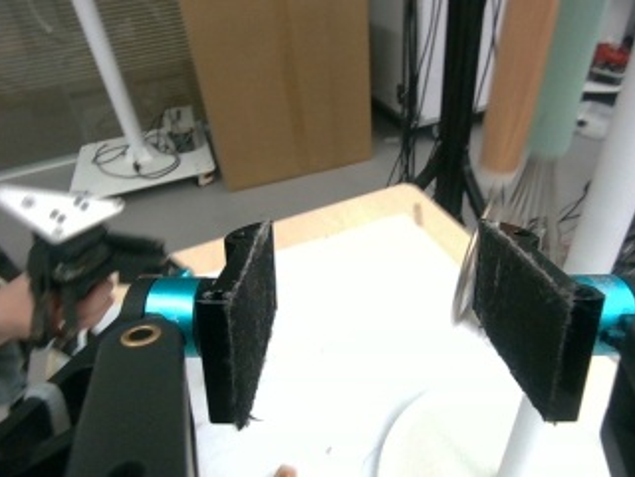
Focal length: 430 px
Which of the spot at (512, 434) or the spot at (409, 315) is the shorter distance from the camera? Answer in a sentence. The spot at (512, 434) is nearer.
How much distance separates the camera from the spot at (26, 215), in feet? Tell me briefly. 1.1 feet, roughly.
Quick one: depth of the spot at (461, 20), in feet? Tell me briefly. Around 4.0 feet.
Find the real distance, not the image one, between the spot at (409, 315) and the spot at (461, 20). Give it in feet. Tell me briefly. Looks like 3.4 feet.
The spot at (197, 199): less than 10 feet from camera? Yes
